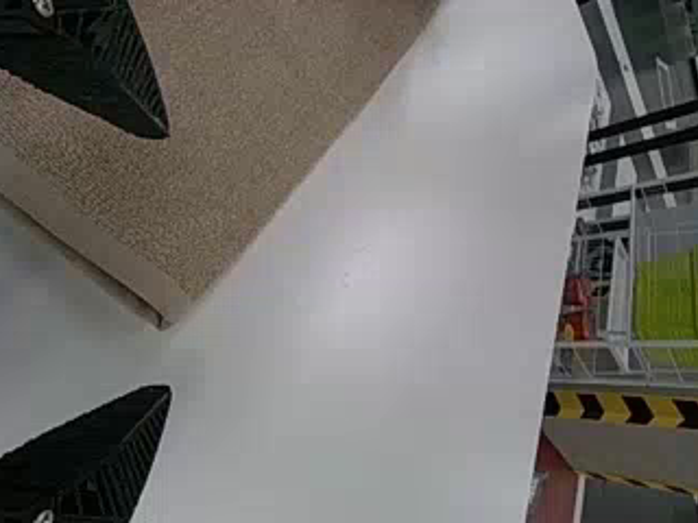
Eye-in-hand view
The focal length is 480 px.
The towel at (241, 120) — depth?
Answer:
Roughly 27.8 cm from the viewpoint.
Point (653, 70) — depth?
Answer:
Roughly 637.8 cm from the viewpoint.
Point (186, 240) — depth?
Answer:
Roughly 24.4 cm from the viewpoint.
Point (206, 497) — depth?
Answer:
Roughly 24.6 cm from the viewpoint.
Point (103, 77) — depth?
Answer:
Roughly 15.0 cm from the viewpoint.
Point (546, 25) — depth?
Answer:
Roughly 74.6 cm from the viewpoint.
